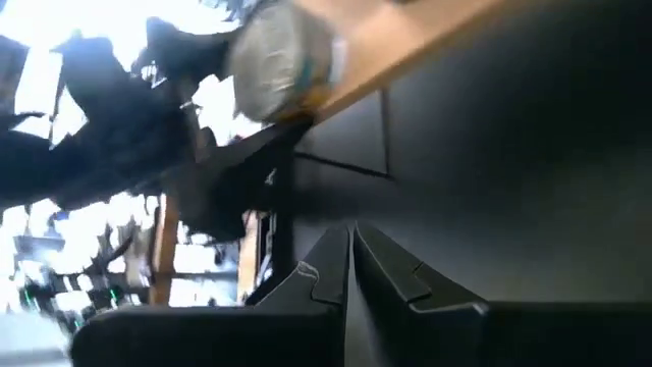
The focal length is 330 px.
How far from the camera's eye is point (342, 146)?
1.568ft

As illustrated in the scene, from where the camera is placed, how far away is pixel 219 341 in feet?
0.112

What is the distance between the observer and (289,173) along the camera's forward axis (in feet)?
1.973

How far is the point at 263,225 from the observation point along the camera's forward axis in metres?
0.573

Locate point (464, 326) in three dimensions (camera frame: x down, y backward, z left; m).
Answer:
(0.017, -0.040, -0.017)

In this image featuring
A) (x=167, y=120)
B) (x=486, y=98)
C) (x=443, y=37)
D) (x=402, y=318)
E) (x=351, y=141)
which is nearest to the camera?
(x=402, y=318)

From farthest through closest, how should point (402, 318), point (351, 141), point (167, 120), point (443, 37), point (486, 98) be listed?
point (351, 141), point (486, 98), point (167, 120), point (443, 37), point (402, 318)

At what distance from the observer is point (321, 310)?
0.056 meters

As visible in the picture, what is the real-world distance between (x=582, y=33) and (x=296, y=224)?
0.431 meters

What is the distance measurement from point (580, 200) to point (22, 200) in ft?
1.156

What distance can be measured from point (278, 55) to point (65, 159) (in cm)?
15.3

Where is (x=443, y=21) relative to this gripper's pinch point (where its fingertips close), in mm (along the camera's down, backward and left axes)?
(-99, -53, -48)

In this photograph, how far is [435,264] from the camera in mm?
316

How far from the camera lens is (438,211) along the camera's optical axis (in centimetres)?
32.3

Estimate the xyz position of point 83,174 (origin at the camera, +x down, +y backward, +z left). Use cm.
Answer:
(-0.6, -22.0, 16.3)

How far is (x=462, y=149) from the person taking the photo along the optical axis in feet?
1.023

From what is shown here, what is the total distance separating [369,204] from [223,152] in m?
0.231

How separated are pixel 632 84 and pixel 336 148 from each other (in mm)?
332

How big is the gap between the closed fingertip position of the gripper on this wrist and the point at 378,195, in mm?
294

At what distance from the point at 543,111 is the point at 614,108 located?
44mm

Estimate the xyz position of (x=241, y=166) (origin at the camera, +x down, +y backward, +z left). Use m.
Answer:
(-0.011, -0.212, 0.054)

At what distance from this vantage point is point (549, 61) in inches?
10.13

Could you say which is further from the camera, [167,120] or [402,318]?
[167,120]

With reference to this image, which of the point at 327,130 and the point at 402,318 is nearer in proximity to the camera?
the point at 402,318

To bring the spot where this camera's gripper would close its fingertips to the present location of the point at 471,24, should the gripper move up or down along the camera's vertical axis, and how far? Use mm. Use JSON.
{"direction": "up", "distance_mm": 93}

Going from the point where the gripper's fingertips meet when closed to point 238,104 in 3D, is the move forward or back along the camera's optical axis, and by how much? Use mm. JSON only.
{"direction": "forward", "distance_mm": 140}
